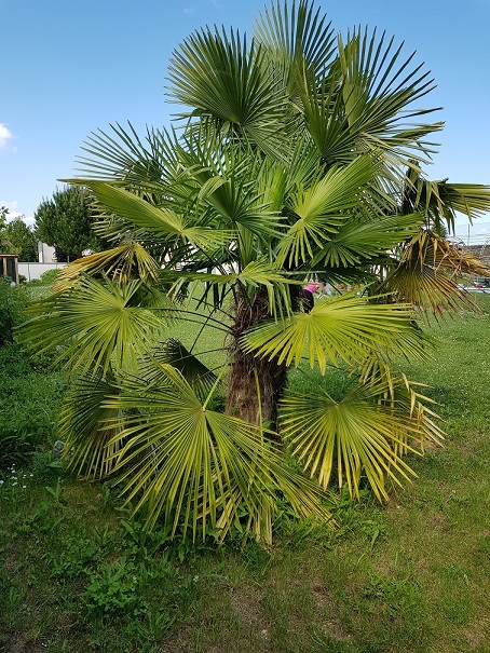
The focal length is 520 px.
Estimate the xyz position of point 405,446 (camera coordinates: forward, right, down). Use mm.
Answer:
(2943, 914, 683)

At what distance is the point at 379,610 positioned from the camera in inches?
93.1

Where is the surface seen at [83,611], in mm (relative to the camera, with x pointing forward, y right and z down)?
(2260, -707, 1248)

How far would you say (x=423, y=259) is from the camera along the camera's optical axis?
3.58 metres

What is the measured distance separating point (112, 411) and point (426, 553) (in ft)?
6.53

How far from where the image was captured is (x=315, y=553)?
278 cm

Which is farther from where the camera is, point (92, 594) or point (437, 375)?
point (437, 375)

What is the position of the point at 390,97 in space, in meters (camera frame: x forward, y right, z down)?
(3.57, 1.00, -1.58)

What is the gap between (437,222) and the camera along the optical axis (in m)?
3.85

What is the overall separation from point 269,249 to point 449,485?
2.07 m

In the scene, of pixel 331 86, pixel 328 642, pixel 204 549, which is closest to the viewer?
pixel 328 642

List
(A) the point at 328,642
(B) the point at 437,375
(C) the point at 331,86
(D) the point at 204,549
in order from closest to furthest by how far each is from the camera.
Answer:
(A) the point at 328,642 < (D) the point at 204,549 < (C) the point at 331,86 < (B) the point at 437,375

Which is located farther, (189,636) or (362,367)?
(362,367)

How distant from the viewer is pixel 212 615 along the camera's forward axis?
2.30m

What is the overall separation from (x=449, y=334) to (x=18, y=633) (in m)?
10.0

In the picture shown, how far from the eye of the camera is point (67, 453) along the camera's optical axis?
11.3 feet

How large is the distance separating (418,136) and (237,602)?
10.7 feet

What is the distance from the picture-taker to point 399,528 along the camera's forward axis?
3037 mm

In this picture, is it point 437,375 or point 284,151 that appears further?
point 437,375

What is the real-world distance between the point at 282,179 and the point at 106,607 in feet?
7.97

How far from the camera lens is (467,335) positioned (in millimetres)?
10430

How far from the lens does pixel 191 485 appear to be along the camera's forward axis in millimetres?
2400

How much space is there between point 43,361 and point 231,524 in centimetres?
467
